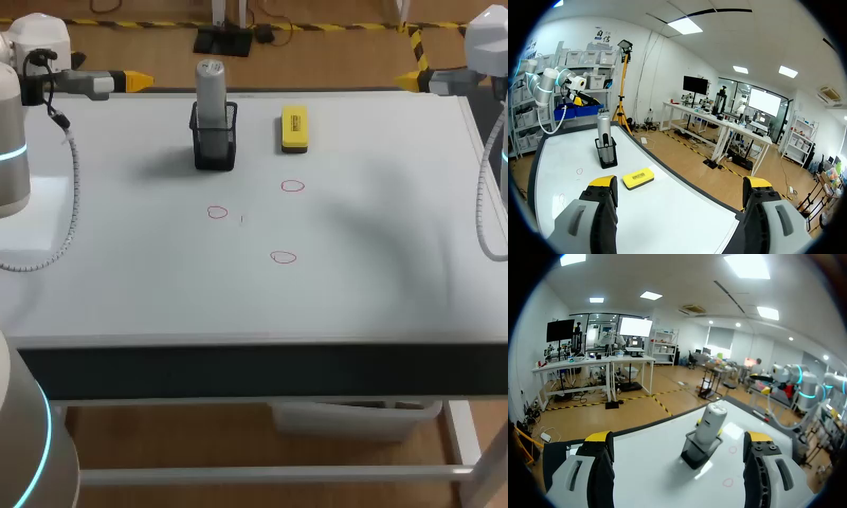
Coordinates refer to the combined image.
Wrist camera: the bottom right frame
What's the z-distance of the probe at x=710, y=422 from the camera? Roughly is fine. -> 8 in
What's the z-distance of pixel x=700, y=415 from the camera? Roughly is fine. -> 21 in
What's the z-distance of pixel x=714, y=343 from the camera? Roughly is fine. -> 212 in
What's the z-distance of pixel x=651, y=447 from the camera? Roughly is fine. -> 12 in
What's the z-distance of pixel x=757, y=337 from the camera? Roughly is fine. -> 150 in
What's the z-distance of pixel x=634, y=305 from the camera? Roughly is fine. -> 146 in
